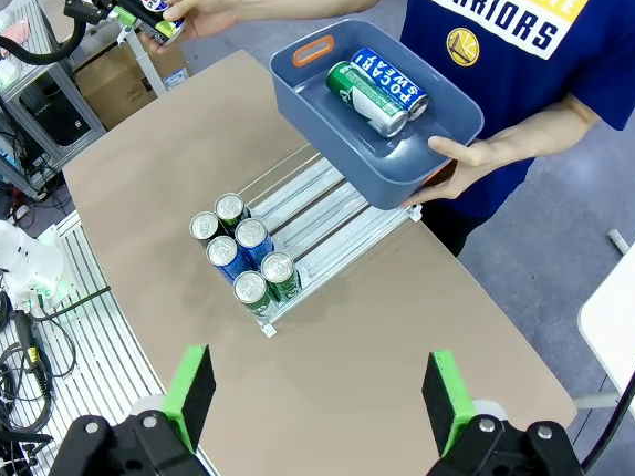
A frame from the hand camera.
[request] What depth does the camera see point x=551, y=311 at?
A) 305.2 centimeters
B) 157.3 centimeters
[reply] B) 157.3 centimeters
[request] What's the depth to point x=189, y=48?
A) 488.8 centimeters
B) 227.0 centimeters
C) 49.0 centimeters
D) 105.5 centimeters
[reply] B) 227.0 centimeters
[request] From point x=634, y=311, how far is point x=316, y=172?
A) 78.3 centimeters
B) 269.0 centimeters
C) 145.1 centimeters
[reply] A) 78.3 centimeters
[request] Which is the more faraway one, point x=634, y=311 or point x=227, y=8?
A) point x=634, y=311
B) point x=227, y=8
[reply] A) point x=634, y=311
